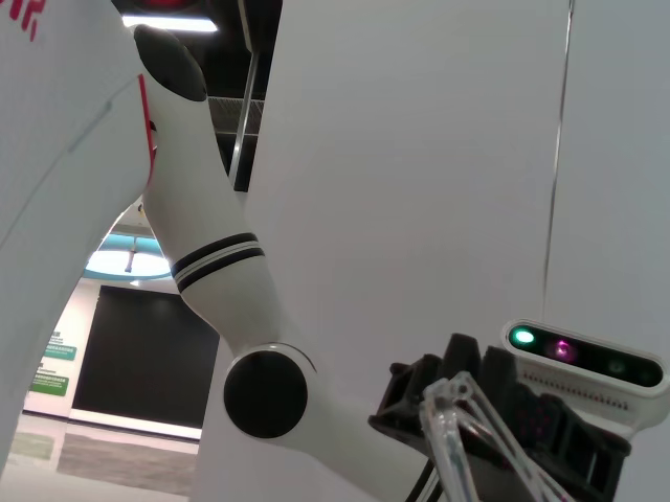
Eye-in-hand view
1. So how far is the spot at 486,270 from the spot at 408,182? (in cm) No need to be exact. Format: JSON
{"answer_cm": 14}
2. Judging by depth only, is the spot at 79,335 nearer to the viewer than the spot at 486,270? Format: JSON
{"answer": false}
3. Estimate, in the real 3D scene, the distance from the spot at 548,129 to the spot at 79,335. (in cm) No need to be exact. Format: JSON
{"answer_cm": 456}
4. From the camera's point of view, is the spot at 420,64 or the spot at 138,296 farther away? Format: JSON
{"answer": "spot at 138,296"}
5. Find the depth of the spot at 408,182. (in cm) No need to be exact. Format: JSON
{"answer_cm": 75}
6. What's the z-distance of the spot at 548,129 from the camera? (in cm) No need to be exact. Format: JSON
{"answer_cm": 74}
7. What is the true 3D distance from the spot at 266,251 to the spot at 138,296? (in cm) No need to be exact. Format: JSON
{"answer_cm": 417}
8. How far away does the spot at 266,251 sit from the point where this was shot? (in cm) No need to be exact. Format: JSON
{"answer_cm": 75}
